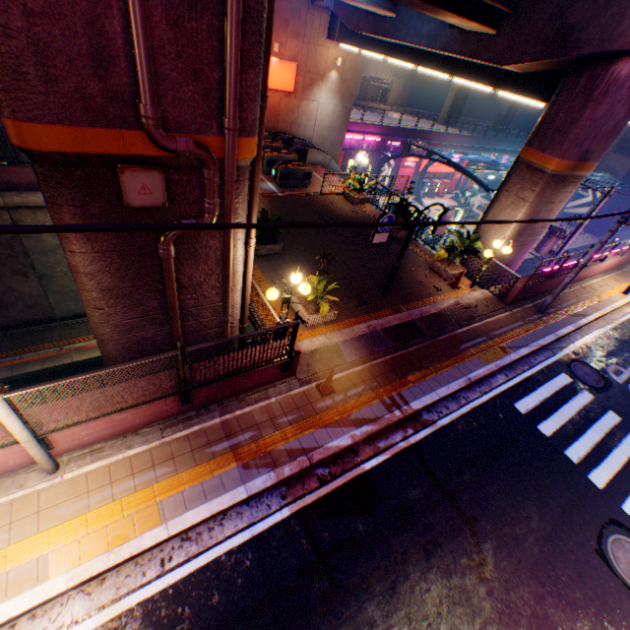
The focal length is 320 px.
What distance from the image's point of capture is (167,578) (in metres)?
5.01

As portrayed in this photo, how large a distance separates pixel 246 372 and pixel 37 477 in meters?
3.89

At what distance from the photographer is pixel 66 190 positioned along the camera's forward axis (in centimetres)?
445

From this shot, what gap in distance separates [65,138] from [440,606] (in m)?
9.17

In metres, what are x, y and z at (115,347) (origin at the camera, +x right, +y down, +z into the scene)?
(-4.20, 0.70, 6.64)

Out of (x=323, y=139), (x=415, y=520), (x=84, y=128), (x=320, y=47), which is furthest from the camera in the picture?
(x=323, y=139)

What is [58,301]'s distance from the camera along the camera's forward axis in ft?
47.4

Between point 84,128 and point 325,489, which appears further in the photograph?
point 325,489

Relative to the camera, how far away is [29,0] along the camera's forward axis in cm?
321

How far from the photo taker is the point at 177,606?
4.80 meters

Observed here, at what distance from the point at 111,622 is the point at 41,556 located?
1.44 meters

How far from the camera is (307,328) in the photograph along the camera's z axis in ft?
30.5

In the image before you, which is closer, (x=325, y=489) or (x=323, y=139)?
(x=325, y=489)

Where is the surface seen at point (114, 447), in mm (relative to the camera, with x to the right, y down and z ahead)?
(-3831, 2532, 6023)

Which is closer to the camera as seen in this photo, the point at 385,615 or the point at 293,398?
the point at 385,615

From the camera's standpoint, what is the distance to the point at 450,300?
38.9ft

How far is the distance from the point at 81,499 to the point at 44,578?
104 centimetres

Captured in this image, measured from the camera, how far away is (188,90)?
4332 mm

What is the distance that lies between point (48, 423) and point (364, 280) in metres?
9.66

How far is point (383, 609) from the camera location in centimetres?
526

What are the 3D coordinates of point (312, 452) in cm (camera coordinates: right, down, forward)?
(-5, 295, 677)

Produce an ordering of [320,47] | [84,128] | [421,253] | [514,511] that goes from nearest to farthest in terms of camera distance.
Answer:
[84,128], [514,511], [421,253], [320,47]

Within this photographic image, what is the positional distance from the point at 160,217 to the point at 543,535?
987 cm
